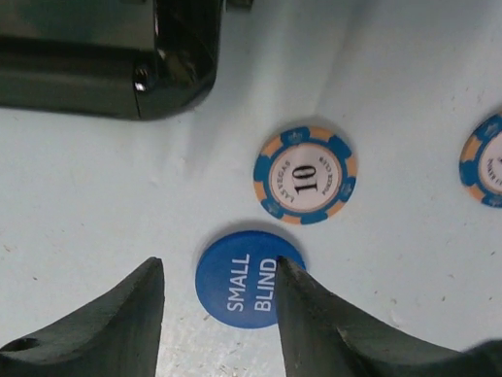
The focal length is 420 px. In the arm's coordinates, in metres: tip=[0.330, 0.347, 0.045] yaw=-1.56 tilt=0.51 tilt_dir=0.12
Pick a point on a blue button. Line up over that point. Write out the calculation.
Blue button: at (238, 262)
Where the gripper would land: (222, 232)
Offset right in the image ~ 0.007 m
Offset up in the image ~ -0.012 m
Image right, in the arm's axes = (cos(yaw), sin(yaw)) = (cos(-1.56), sin(-1.56)) = (0.011, -1.000)
Image up, in the arm's axes = (-sin(yaw), cos(yaw)) = (1.000, 0.011)
Move = offset right * image right + offset up * image up = 0.007 * (0.011, -1.000) + (-0.012) * (1.000, 0.011) = (-0.012, -0.007) m
Target = tip + move = (0.330, 0.347) + (-0.012, -0.007) = (0.318, 0.340) m
Distance to move = sqrt((-0.012)**2 + (-0.007)**2) = 0.014 m
Lined up before the move (within 0.02 m)? 0.014 < 0.02, so yes
